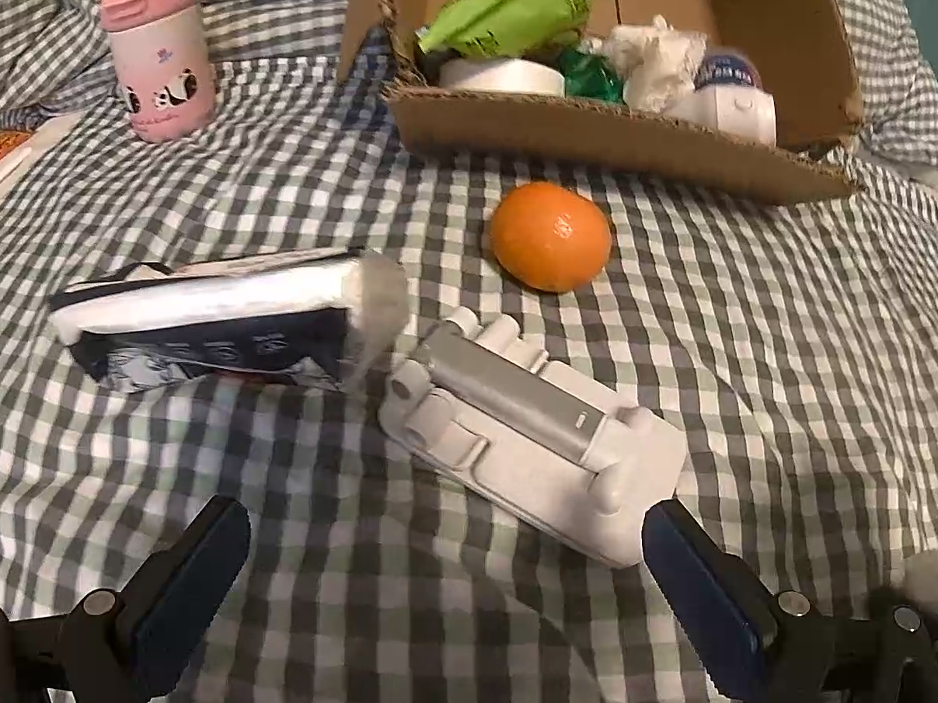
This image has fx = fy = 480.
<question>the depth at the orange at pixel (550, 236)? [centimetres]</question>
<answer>Looks like 18.9 cm.</answer>
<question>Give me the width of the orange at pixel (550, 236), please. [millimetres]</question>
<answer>Close to 54 mm.</answer>
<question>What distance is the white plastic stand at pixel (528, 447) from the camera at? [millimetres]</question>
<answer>155 mm, roughly.</answer>
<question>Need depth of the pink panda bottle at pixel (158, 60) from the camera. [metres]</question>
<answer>The camera is 0.254 m from the pink panda bottle at pixel (158, 60).</answer>
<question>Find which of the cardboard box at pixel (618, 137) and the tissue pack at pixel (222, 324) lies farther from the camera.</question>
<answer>I'd go with the cardboard box.</answer>
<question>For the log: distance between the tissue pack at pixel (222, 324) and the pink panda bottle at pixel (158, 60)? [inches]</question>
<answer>Straight line: 11.4 in.</answer>
